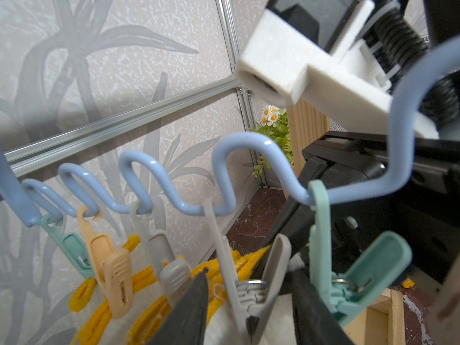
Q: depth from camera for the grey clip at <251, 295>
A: about 3.7 inches
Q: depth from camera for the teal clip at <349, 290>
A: about 3.4 inches
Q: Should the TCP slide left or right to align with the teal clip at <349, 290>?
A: right
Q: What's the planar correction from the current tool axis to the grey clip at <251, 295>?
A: 0.0 inches to the right / 0.2 inches down
